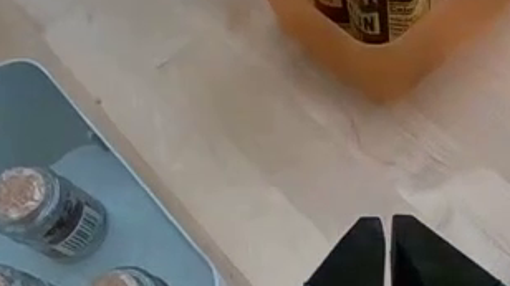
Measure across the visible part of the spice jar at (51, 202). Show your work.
True span: about 3.9 cm
Endpoints: (30, 246), (64, 177)
Span in the image = sqrt((64 - 30)^2 + (246 - 177)^2) = 77 px
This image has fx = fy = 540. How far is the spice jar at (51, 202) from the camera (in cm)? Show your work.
Depth = focal length * true span / span in the image = 540 * 3.9 / 77 = 27.4 cm
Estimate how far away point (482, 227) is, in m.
0.289
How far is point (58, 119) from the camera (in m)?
0.315
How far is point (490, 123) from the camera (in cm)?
31.8
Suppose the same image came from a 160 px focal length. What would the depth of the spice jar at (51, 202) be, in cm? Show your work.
Depth = focal length * true span / span in the image = 160 * 3.9 / 77 = 8.1 cm
